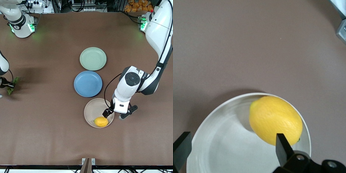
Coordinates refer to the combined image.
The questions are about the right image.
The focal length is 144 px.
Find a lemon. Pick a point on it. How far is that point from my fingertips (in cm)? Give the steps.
Where the fingertips would meet: pixel (234, 140), depth ≈ 16.4 cm
Lemon: pixel (275, 120), depth ≈ 18.0 cm
Forward = object depth - fingertip depth = 18.0 - 16.4 = 1.6 cm
Right of the fingertips ≈ 5.1 cm
Down from the fingertips ≈ -1.8 cm
Straight-line distance = √(forward² + right² + down²) = √(1.6² + 5.1² + (-1.8)²) = 5.6 cm
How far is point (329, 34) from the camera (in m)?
0.280
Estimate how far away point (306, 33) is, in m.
0.265
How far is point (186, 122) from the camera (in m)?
0.207
